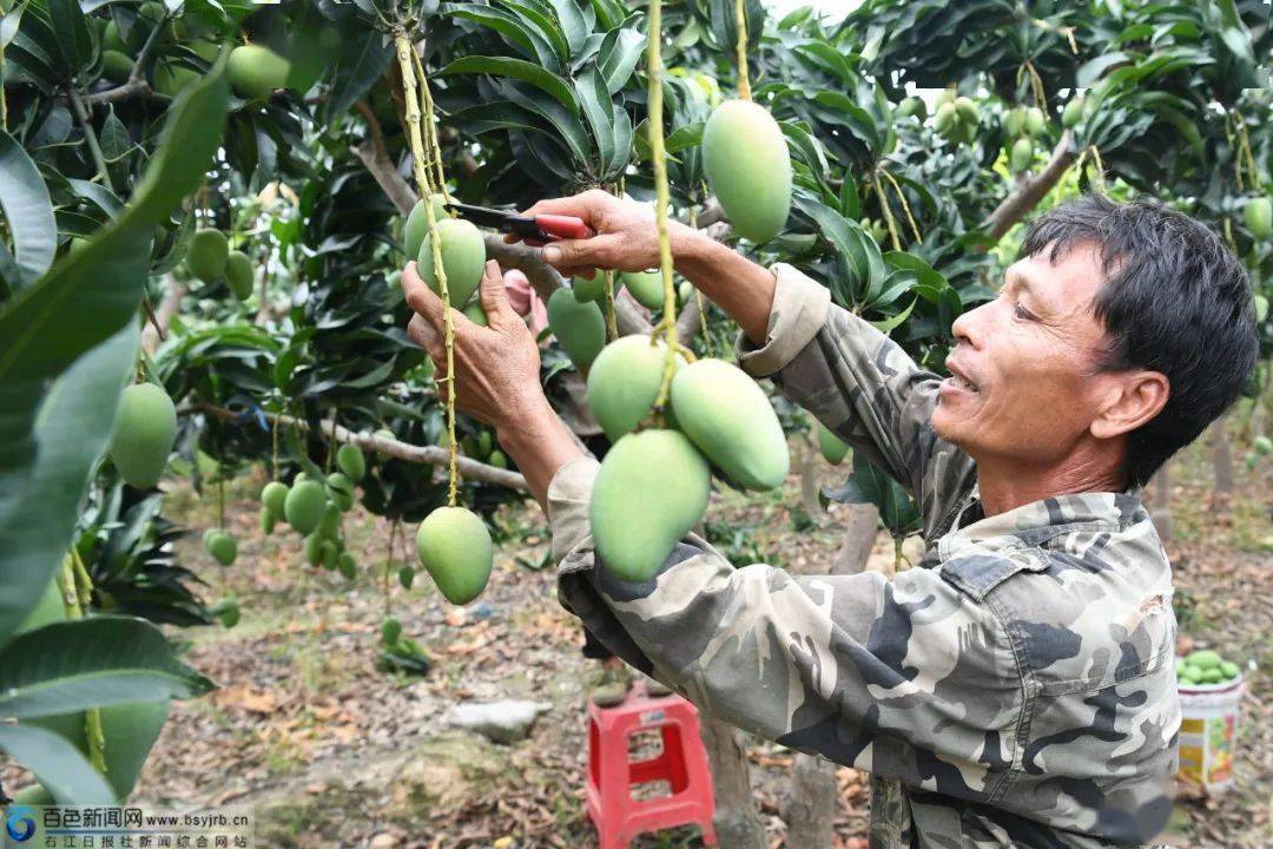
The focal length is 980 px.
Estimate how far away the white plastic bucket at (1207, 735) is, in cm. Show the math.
Endpoints: (1212, 684), (1211, 794)
Real span ≈ 31.4 cm
Apparent span = sqrt((1212 - 1211)^2 + (794 - 684)^2) = 110 px
Distance = focal length * real span / apparent span = 980 * 31.4 / 110 = 279.7 cm
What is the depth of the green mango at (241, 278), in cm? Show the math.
Endpoints: (239, 251), (239, 300)
Real span ≈ 7.9 cm
Apparent span = 300 - 251 = 49 px
Distance = focal length * real span / apparent span = 980 * 7.9 / 49 = 158.0 cm
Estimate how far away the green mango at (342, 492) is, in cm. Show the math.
Endpoints: (332, 473), (350, 509)
Real span ≈ 8.2 cm
Apparent span = sqrt((350 - 332)^2 + (509 - 473)^2) = 40 px
Distance = focal length * real span / apparent span = 980 * 8.2 / 40 = 200.9 cm
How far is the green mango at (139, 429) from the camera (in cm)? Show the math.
Endpoints: (154, 383), (134, 487)
Real span ≈ 10.0 cm
Apparent span = sqrt((154 - 134)^2 + (487 - 383)^2) = 106 px
Distance = focal length * real span / apparent span = 980 * 10.0 / 106 = 92.5 cm
